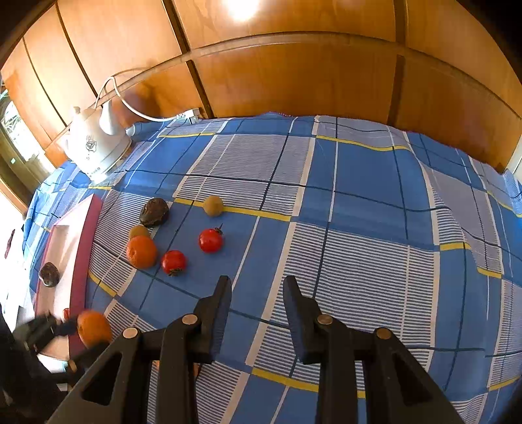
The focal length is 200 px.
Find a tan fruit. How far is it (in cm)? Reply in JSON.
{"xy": [212, 205], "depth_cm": 22.7}
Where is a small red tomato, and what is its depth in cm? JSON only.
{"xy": [173, 261], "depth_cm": 19.1}
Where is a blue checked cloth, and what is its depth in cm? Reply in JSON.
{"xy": [401, 233], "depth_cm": 17.7}
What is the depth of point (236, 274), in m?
0.193
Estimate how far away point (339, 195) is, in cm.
21.7
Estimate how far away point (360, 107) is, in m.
0.283
